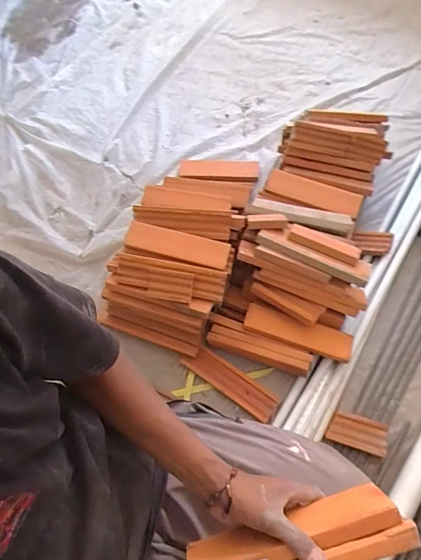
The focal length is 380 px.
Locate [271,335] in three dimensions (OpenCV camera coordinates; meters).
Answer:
(0.132, 0.120, 0.824)

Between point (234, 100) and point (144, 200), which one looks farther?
point (234, 100)

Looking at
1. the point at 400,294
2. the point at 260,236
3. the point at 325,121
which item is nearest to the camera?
the point at 260,236

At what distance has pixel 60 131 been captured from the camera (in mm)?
1206

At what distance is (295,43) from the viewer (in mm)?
1413

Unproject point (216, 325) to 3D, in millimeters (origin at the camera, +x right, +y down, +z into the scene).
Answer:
(14, 101, 855)

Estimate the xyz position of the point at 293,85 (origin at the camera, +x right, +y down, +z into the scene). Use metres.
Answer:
(0.283, -0.667, 1.307)

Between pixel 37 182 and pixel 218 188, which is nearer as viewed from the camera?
pixel 218 188

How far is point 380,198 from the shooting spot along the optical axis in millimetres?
1065

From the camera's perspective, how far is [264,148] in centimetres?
116.8

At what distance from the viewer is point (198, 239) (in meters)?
0.807

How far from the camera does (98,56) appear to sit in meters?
1.398

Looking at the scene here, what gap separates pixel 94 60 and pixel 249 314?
1.157 m

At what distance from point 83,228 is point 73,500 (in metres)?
0.791

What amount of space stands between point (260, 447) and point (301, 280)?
34.4 centimetres

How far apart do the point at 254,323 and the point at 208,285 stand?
139 millimetres

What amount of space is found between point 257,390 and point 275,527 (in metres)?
0.446

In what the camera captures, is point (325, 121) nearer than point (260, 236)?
No

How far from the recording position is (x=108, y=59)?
1.402m

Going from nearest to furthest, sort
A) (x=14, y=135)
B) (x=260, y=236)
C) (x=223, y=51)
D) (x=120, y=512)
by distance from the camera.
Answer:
(x=120, y=512) → (x=260, y=236) → (x=14, y=135) → (x=223, y=51)

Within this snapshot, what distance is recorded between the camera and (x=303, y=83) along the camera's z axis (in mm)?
1305

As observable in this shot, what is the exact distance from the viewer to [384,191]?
1073mm

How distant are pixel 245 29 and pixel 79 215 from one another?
0.967m
